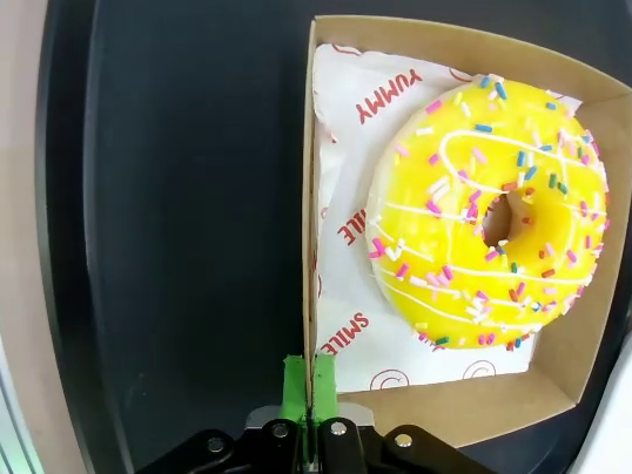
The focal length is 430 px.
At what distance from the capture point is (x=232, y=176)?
0.148 metres

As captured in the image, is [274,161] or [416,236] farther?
[274,161]

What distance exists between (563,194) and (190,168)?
5.09 inches

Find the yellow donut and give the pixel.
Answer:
[486,210]

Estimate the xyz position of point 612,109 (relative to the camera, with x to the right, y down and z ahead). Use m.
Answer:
(0.113, -0.050, 0.130)

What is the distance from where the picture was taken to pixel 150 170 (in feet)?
0.469

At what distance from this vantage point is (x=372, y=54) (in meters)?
0.131

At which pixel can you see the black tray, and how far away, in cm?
(174,194), 14.6 cm

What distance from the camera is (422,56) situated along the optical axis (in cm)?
13.0

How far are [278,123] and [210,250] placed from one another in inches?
2.04

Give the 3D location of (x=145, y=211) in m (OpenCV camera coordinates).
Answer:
(-0.062, -0.009, 0.146)

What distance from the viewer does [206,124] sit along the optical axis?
0.468 ft

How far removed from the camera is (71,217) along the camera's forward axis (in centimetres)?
13.8

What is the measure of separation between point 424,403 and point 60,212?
0.158 meters

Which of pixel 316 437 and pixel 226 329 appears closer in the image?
pixel 316 437

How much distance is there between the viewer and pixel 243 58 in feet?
0.457

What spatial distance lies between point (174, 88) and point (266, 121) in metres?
0.035

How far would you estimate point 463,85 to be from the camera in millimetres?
125

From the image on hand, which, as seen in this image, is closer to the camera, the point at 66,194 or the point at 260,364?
the point at 66,194
